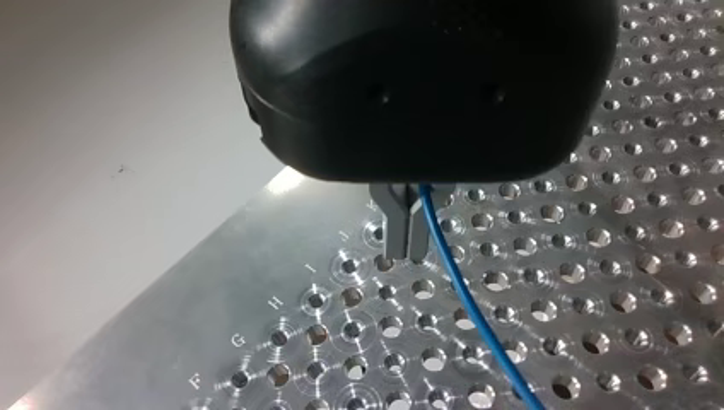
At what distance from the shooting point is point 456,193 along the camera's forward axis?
22.7 centimetres

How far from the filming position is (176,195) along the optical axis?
0.255m

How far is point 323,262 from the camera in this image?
216 millimetres

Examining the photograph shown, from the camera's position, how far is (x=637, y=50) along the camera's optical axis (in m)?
0.264

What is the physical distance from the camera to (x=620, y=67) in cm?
26.0

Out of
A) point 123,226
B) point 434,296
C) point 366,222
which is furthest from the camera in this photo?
point 123,226

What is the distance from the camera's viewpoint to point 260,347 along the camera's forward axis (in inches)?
7.78

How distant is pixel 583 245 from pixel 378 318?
8.6 centimetres

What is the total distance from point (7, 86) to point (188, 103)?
0.131 meters

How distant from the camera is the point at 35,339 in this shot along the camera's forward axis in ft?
0.715

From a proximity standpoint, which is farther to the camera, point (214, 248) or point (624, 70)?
point (624, 70)

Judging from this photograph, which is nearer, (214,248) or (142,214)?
(214,248)

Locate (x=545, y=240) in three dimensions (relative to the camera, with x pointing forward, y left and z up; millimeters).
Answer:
(208, -71, -8)

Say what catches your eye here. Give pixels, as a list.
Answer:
- cable (478, 315)

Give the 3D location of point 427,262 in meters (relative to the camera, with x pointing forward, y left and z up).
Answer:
(0.209, -0.024, -0.017)

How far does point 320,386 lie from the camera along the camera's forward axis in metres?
0.186

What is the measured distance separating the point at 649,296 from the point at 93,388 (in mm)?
210

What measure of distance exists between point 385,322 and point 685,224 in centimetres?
12.4
